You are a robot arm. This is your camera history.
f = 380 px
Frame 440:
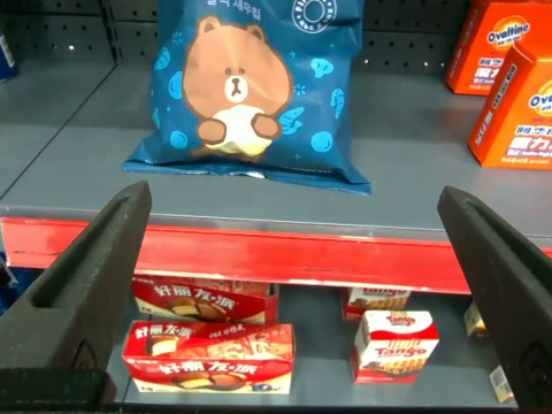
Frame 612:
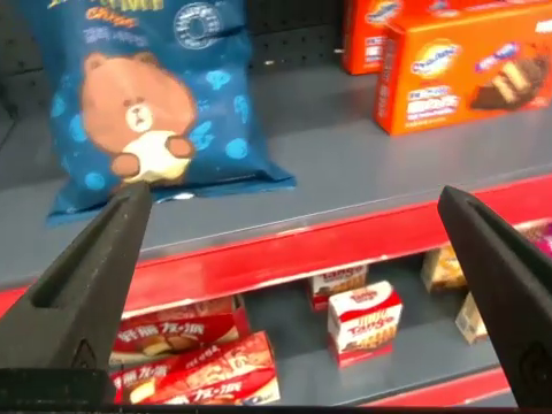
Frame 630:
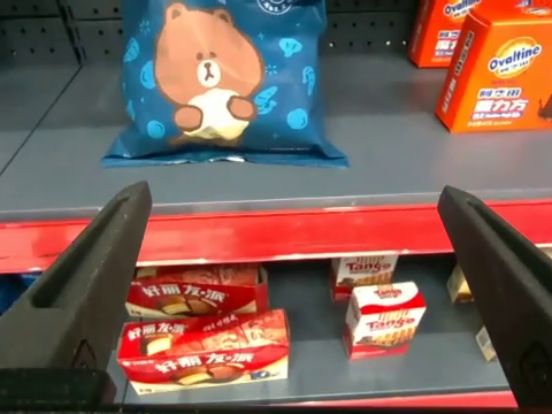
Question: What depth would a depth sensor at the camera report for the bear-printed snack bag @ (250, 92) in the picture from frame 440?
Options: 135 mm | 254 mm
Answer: 254 mm

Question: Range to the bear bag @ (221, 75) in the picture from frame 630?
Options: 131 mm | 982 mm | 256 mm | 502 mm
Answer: 256 mm

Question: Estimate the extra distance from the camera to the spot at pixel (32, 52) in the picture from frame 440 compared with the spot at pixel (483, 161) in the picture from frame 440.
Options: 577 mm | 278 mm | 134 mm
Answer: 134 mm

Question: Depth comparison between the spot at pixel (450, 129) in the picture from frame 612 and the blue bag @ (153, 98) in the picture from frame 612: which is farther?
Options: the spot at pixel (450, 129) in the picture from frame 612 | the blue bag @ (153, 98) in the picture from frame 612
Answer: the spot at pixel (450, 129) in the picture from frame 612

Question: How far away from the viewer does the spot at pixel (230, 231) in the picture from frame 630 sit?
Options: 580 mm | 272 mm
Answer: 272 mm

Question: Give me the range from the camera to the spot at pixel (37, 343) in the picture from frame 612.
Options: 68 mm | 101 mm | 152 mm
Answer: 68 mm

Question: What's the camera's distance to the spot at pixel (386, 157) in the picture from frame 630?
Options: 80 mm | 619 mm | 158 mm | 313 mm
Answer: 313 mm

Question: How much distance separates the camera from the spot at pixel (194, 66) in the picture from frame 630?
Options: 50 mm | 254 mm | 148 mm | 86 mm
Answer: 254 mm

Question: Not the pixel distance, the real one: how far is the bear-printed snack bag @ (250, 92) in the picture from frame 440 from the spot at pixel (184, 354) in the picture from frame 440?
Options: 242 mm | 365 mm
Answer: 365 mm

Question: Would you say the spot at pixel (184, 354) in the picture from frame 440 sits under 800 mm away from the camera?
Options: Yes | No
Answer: Yes

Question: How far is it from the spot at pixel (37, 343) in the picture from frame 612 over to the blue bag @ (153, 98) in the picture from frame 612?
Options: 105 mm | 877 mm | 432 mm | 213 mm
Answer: 213 mm

